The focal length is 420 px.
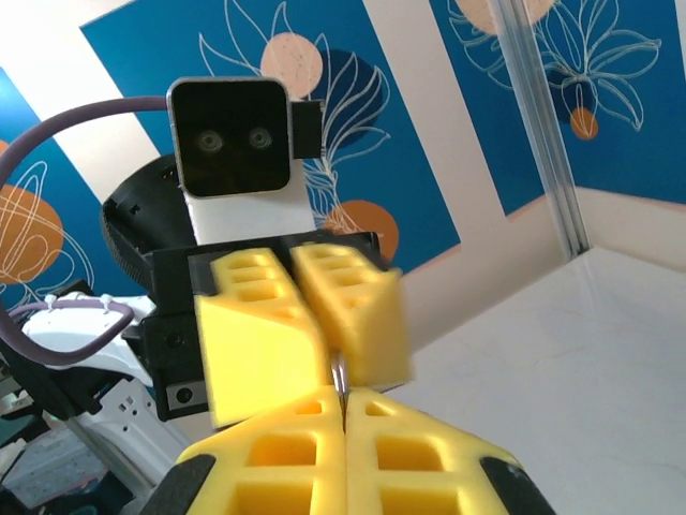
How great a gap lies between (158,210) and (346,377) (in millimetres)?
170

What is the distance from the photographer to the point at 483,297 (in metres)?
0.91

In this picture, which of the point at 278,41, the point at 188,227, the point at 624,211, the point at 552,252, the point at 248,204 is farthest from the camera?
the point at 552,252

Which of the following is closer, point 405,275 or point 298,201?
point 298,201

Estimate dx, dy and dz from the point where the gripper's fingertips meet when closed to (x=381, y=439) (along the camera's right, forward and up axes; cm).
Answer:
(0.5, -2.4, 0.3)

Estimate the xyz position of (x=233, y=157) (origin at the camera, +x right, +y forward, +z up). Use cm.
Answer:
(-4.1, 16.1, 3.8)

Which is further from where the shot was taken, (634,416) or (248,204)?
(634,416)

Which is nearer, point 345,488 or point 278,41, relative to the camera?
point 345,488

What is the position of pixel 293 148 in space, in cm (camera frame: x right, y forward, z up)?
(-1.9, 16.8, 4.3)

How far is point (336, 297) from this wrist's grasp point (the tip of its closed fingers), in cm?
2.8

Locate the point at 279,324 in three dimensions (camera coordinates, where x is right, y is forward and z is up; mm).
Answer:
(-14, 96, -15)

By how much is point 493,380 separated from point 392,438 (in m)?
0.67

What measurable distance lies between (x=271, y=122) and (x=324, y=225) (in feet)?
2.01

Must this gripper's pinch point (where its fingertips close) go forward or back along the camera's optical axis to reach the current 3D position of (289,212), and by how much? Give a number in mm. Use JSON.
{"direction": "forward", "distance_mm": 83}

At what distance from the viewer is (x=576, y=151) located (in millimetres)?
788

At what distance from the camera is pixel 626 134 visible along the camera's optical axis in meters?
0.66

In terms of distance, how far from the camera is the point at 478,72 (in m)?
0.77

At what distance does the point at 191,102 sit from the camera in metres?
0.15

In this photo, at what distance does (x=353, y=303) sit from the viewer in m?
0.11

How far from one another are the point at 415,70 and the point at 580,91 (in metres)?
0.28

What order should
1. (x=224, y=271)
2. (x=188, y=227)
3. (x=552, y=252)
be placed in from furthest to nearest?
1. (x=552, y=252)
2. (x=188, y=227)
3. (x=224, y=271)

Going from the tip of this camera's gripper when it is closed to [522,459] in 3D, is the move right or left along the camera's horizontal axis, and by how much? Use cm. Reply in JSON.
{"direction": "right", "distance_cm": 23.4}

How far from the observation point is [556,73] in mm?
730

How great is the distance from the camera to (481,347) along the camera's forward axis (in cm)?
75.3

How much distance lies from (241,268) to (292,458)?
7.1cm

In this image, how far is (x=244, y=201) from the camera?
17.0cm

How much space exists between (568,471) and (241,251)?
1.759 feet
